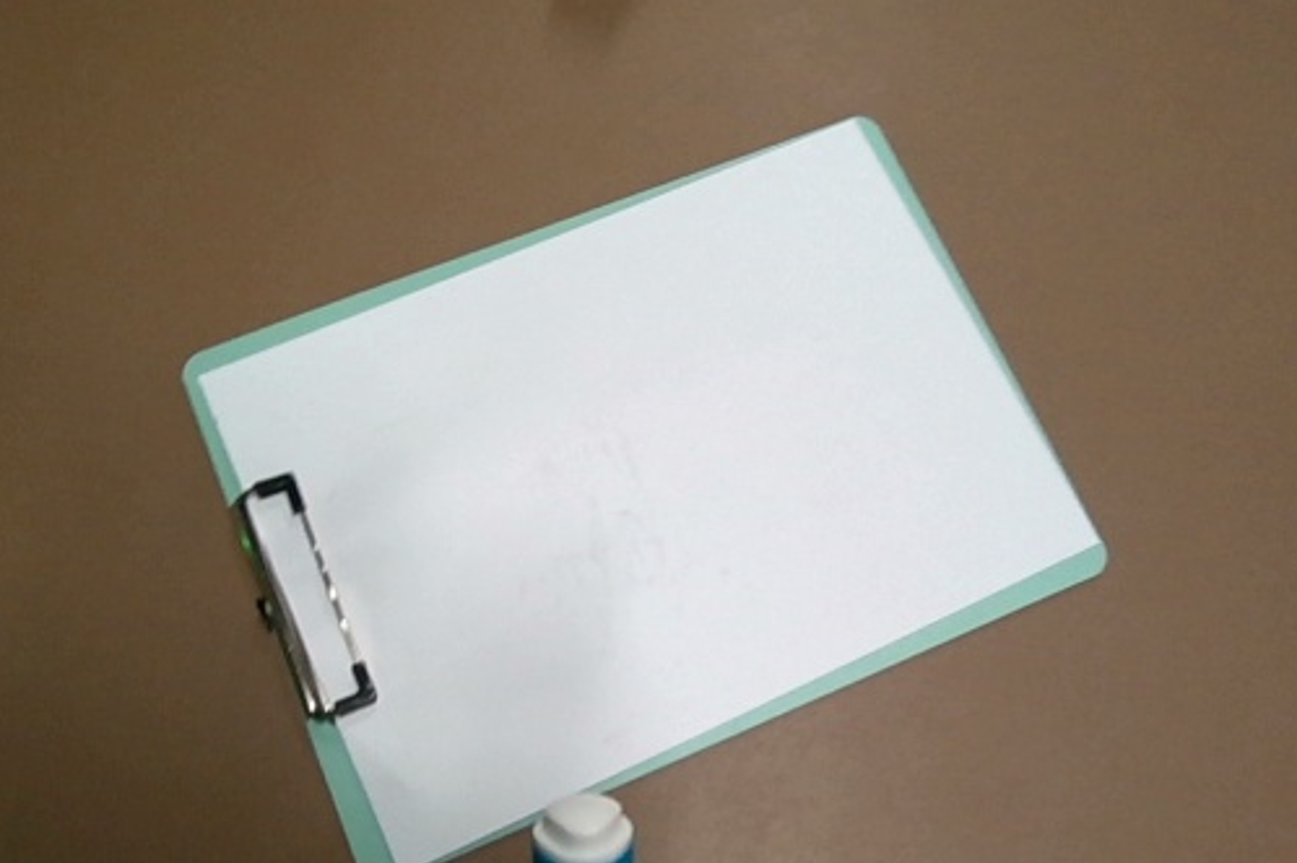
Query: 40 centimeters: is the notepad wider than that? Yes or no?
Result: No.
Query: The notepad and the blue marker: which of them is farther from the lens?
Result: The notepad.
